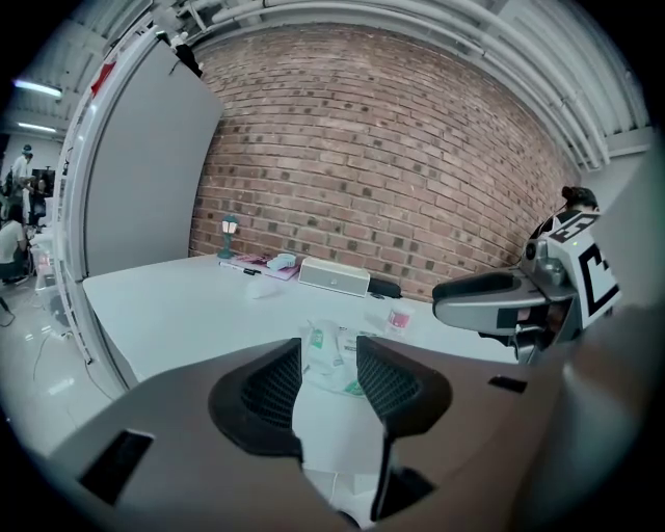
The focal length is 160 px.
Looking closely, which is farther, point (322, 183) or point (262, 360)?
point (322, 183)

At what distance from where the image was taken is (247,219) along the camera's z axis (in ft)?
2.155

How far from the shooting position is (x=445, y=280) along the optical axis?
659mm

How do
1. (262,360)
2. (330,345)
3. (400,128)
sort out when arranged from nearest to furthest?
(262,360) → (330,345) → (400,128)

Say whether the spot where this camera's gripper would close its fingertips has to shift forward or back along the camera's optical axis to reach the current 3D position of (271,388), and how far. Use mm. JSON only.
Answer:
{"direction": "back", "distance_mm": 51}

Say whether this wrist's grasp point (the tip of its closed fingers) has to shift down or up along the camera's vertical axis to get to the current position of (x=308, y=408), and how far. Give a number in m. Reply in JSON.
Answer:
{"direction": "down", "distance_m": 0.111}

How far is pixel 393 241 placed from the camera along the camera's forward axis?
64.5 cm

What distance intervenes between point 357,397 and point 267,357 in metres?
0.168

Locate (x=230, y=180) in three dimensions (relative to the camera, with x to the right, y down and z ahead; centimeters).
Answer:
(-49.0, -40.6, 62.9)

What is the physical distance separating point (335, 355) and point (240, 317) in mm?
201

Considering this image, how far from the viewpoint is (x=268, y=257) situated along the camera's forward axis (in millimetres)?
658

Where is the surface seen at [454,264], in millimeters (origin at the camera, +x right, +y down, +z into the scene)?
(592, 1, 645)

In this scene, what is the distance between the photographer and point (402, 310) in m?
0.317

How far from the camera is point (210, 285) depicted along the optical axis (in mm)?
348

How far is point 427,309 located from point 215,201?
3.583 ft

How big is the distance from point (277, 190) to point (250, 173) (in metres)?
0.171

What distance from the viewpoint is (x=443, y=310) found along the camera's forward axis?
0.127 meters

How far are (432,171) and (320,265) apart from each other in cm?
65.8

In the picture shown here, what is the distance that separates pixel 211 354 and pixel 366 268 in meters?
0.602

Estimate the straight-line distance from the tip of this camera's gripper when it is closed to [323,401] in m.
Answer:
0.120

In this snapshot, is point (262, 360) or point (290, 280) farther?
point (290, 280)

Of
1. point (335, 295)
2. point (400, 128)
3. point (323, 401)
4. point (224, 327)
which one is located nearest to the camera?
point (323, 401)

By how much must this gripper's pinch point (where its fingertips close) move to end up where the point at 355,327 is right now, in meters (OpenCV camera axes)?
(0.047, 0.092, 0.231)

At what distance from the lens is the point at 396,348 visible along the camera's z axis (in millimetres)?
70

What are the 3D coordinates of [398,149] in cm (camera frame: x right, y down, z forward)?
(29.6, -51.2, 57.5)

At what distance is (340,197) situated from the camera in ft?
2.051
